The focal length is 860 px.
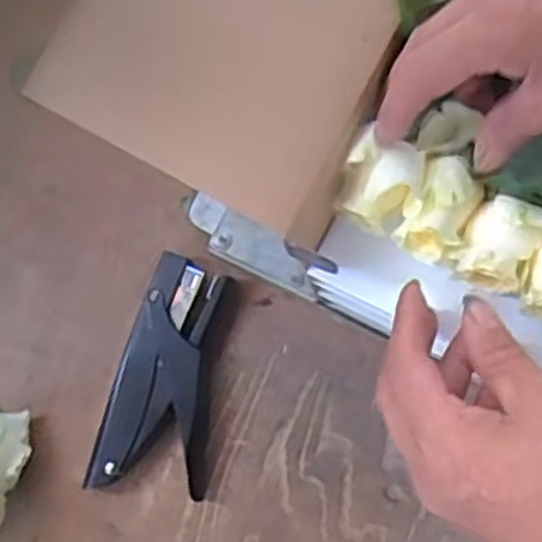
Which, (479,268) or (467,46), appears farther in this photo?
(479,268)

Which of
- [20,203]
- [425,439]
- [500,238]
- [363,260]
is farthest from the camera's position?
[20,203]

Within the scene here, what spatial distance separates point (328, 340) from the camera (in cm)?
57.4

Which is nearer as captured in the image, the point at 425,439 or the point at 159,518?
the point at 425,439

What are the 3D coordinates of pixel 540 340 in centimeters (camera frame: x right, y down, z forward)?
(13.3, 3.4, 42.0)

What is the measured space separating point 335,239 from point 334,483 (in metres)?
0.181

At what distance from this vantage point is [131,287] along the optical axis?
591 millimetres

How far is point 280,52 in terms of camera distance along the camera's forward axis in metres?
0.438

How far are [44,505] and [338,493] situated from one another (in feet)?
0.619

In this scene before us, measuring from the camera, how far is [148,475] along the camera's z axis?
0.571m

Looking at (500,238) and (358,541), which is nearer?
(500,238)

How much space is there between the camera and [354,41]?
0.410m

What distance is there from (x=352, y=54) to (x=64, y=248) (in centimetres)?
27.6

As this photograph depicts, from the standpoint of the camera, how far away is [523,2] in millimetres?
337

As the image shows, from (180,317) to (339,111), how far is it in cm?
19.5

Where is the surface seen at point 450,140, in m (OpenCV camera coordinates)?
(0.088, -0.064, 0.413)

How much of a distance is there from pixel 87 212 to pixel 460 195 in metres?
0.299

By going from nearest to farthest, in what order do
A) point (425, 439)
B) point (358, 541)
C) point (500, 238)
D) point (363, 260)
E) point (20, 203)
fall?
point (425, 439)
point (500, 238)
point (363, 260)
point (358, 541)
point (20, 203)

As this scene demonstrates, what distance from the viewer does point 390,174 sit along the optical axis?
409mm

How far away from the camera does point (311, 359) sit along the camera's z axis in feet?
1.879

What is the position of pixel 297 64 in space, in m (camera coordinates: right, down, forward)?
(0.013, -0.105, 0.434)

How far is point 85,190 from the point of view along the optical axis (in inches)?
23.94

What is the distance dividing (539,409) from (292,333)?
0.829ft
